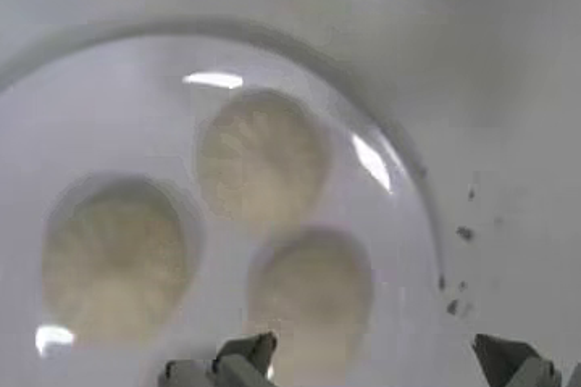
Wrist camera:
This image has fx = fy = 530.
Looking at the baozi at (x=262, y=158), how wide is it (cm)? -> About 8.3cm
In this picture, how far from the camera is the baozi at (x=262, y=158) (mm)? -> About 335mm
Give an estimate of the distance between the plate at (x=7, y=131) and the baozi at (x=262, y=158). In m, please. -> About 0.140m
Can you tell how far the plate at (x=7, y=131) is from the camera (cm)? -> About 28.4cm
